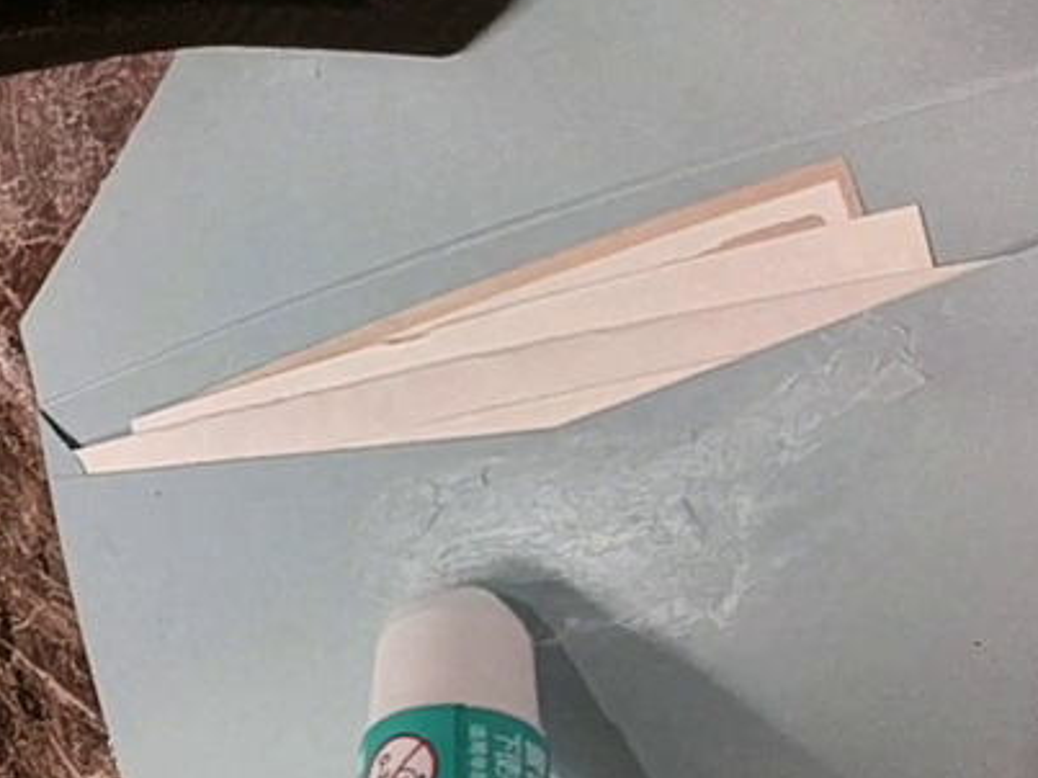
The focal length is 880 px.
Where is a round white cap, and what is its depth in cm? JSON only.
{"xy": [457, 647], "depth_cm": 10.4}
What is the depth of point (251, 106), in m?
0.135
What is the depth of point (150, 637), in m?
0.160
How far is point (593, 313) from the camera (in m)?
0.113
